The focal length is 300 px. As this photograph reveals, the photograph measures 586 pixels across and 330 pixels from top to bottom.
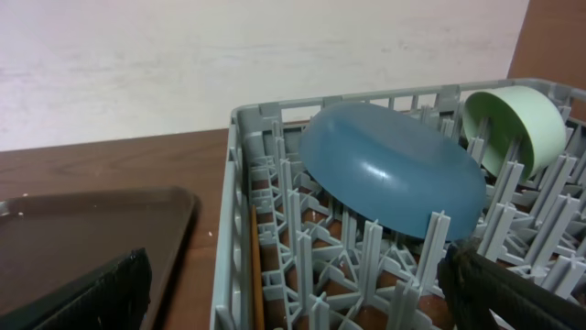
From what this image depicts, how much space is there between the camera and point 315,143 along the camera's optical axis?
0.284 metres

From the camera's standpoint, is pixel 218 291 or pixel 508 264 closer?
pixel 218 291

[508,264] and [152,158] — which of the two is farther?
[152,158]

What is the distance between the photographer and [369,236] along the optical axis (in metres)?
0.215

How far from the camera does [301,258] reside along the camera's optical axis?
0.711ft

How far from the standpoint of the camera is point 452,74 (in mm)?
611

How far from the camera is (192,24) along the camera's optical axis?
0.506 m

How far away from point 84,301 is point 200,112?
547mm

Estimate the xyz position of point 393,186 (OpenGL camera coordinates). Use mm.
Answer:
(81, -18, -234)

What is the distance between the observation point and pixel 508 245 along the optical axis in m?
0.286

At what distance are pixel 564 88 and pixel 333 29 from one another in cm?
36.4

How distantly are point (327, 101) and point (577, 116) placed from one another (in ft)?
1.175

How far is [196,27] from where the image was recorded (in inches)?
20.04

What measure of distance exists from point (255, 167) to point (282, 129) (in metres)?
0.069

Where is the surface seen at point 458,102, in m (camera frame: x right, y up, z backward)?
(0.263, 0.096, -0.461)

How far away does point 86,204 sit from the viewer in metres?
0.402

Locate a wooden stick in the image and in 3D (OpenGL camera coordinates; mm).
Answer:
(256, 266), at (-31, -94, -271)
